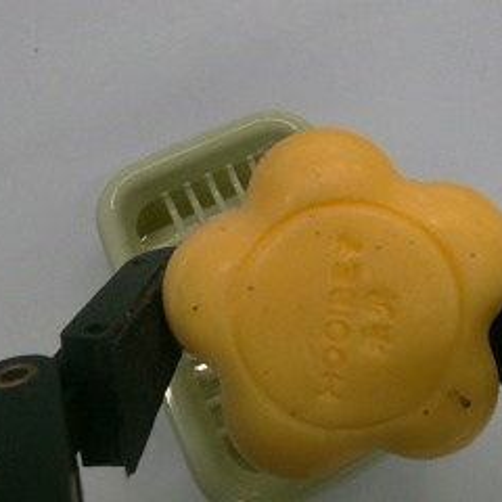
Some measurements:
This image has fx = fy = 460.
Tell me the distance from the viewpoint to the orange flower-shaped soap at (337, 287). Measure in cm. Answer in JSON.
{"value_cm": 6.9}
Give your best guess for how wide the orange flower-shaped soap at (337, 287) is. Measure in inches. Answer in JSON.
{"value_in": 2.3}
